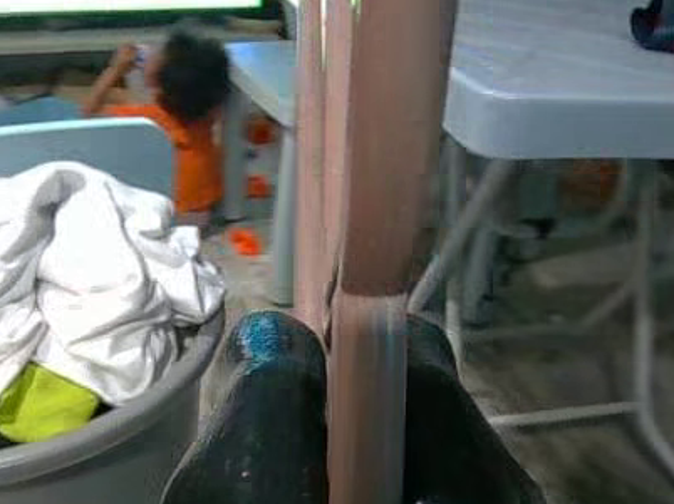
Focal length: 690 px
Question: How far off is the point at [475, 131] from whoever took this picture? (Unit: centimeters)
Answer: The camera is 51.2 centimeters from the point at [475, 131].

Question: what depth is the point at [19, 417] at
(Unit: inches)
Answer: The point at [19, 417] sits about 16.0 inches away.

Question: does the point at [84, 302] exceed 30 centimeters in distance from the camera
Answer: yes

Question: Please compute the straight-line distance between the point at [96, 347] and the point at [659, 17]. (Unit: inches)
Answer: Around 22.0 inches, point to point.

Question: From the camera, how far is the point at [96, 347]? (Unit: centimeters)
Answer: It's 44.4 centimeters away.

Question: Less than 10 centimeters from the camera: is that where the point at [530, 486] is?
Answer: yes

